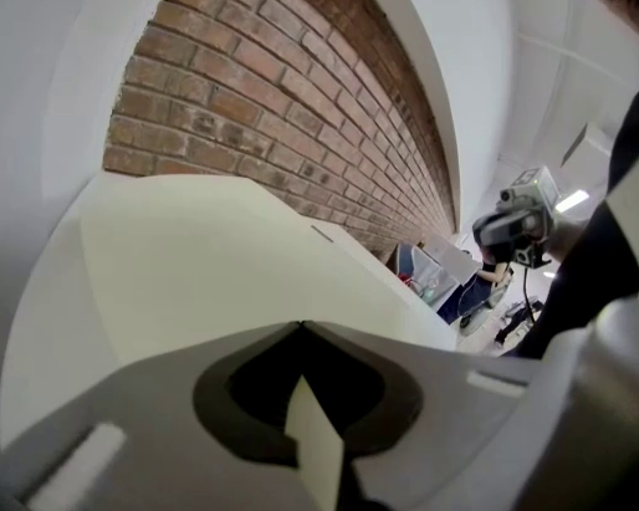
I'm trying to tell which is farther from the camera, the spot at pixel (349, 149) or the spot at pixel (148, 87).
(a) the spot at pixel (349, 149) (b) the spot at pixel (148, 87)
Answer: (a) the spot at pixel (349, 149)
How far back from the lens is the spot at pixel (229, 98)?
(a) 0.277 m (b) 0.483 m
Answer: (a) 0.277 m
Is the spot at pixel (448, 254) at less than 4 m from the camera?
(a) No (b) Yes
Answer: (b) Yes
